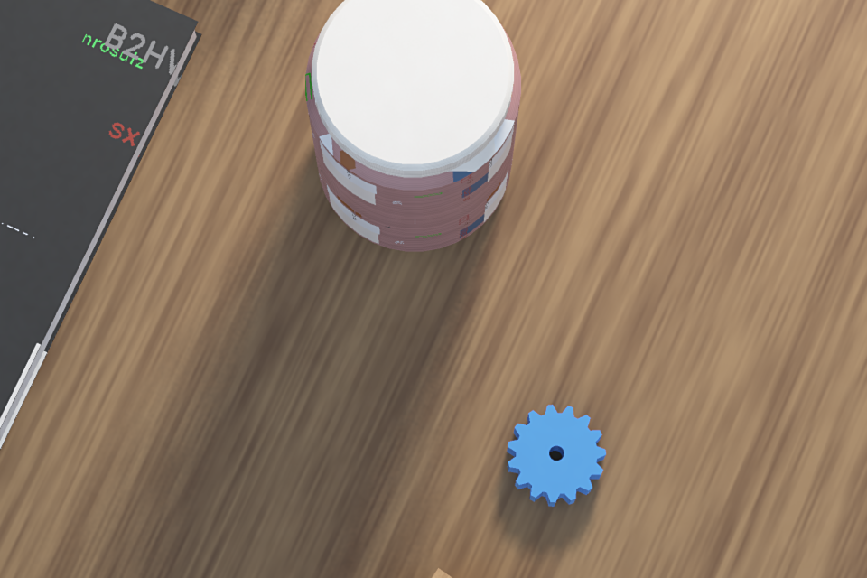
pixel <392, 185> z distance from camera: 40.7 inches
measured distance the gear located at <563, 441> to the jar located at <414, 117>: 6.8 inches
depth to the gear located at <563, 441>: 44.3 inches
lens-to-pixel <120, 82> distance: 45.1 inches
